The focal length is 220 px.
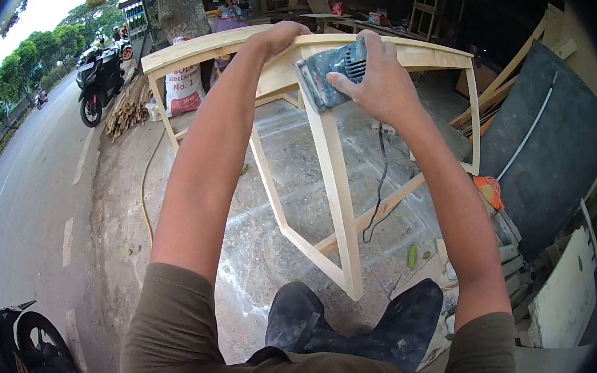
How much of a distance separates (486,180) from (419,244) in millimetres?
983

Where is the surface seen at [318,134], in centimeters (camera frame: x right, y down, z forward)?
(3.9, -10.4, 42.7)

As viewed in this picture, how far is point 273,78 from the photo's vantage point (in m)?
0.47

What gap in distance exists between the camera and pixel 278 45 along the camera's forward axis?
309 mm

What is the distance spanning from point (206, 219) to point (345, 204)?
0.33 metres

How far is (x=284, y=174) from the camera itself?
134.2 centimetres

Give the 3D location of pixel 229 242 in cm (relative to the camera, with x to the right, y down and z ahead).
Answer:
(-34.2, 27.8, 102.7)

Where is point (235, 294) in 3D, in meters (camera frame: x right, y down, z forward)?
(-0.282, 0.482, 0.863)

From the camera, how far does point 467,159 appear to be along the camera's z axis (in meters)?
1.63

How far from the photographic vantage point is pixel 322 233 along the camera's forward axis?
108.7cm

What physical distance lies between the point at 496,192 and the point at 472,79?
3.093 feet

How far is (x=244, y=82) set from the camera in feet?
0.91

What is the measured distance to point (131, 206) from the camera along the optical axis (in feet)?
3.64

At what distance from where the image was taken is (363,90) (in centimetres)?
26.5

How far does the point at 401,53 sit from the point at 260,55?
0.42 m

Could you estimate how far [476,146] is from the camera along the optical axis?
0.96 meters

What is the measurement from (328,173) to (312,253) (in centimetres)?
46.3

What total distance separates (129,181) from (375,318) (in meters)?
1.78
